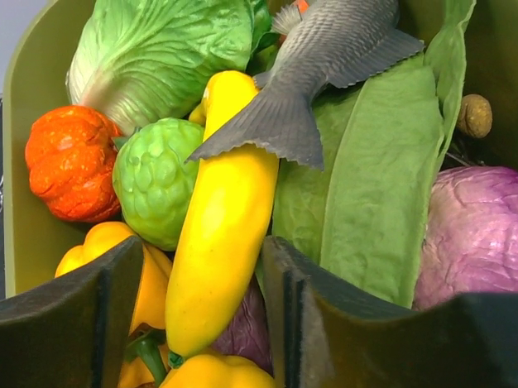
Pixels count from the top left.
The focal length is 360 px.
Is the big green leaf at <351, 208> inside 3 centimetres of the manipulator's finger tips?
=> no
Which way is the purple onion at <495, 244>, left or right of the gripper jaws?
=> right
